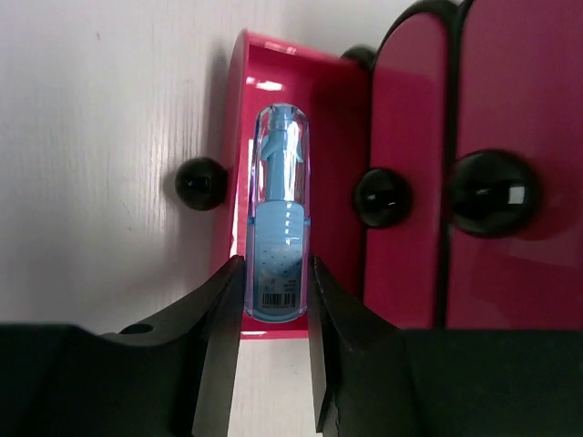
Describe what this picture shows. A black two-fingered gripper holds a small clear and light blue bottle over an open pink-red drawer of a small cabinet on a pale surface.
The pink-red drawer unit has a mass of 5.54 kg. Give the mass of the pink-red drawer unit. The pink-red drawer unit has a mass of 5.54 kg.
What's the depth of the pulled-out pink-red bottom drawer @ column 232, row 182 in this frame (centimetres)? 19.0 cm.
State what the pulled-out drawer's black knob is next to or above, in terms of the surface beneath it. The black knob is just above the pale tabletop.
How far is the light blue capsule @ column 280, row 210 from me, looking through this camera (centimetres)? 14.2 cm.
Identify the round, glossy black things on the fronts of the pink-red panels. Drawer knobs
